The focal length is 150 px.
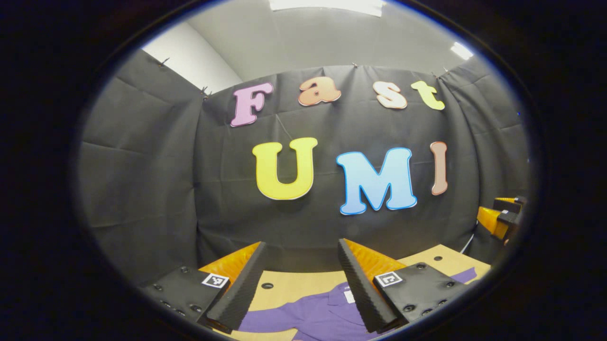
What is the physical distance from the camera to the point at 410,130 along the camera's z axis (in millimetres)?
705

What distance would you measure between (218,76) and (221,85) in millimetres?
218

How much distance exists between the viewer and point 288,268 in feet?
2.35

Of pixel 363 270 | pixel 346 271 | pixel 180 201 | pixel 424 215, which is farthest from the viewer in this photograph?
pixel 180 201

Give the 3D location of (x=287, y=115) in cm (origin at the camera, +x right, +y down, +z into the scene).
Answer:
(-10.0, -41.6, 89.3)

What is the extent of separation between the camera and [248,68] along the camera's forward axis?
236.7 centimetres

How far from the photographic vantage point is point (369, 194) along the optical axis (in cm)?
69.8

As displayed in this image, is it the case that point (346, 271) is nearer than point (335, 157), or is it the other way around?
point (346, 271)

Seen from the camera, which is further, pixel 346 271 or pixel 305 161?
pixel 305 161

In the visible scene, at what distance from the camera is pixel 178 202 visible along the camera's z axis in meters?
0.77

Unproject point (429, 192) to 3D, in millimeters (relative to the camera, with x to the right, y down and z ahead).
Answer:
(736, 128, 647)

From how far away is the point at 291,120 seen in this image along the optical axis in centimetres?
87.9

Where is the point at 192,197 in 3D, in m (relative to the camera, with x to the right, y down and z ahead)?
(-0.831, 0.203, 0.911)

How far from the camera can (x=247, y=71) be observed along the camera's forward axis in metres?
2.44

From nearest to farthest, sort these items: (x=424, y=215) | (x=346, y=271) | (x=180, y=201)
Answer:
(x=346, y=271) < (x=424, y=215) < (x=180, y=201)

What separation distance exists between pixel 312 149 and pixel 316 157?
5.4 centimetres

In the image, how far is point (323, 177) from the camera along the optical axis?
0.76 metres

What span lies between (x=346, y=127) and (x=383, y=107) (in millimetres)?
316

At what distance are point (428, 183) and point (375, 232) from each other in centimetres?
44.5

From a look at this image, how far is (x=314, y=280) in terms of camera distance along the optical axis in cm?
61.7

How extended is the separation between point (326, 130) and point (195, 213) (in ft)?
3.73

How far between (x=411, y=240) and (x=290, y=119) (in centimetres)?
114.8
